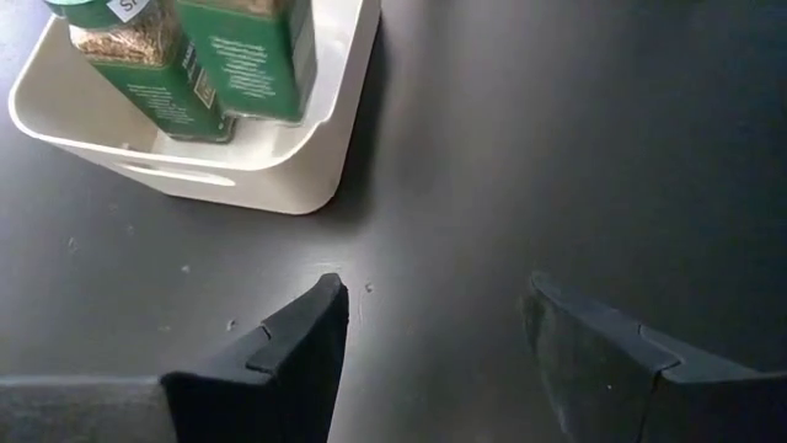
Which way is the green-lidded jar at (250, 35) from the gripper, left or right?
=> left
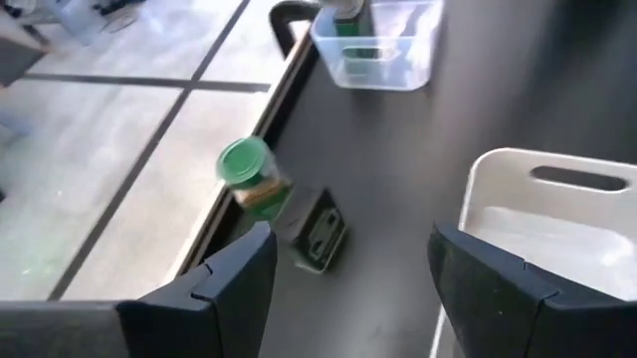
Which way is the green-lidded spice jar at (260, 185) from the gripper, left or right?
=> left
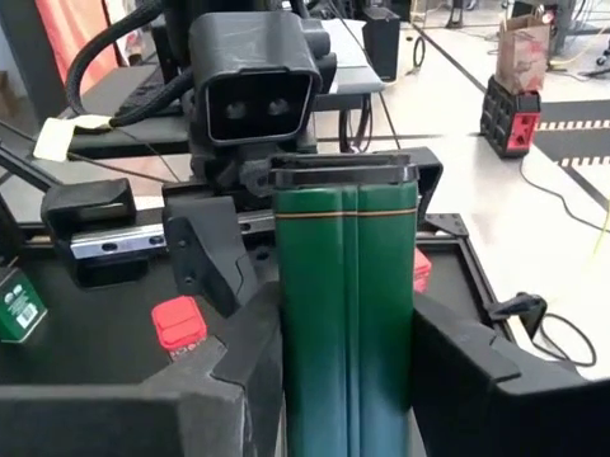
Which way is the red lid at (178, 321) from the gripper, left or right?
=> left
